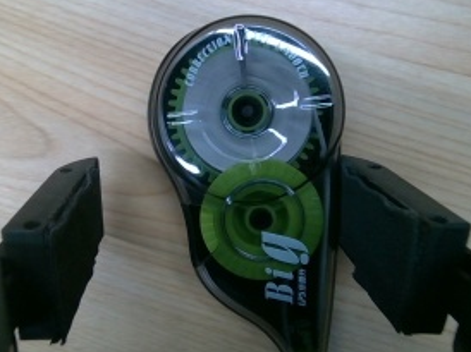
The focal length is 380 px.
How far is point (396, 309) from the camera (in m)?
0.070
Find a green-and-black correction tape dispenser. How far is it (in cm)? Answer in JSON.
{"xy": [248, 109], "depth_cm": 8.2}
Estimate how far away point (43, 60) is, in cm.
11.2
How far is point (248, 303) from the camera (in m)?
0.085
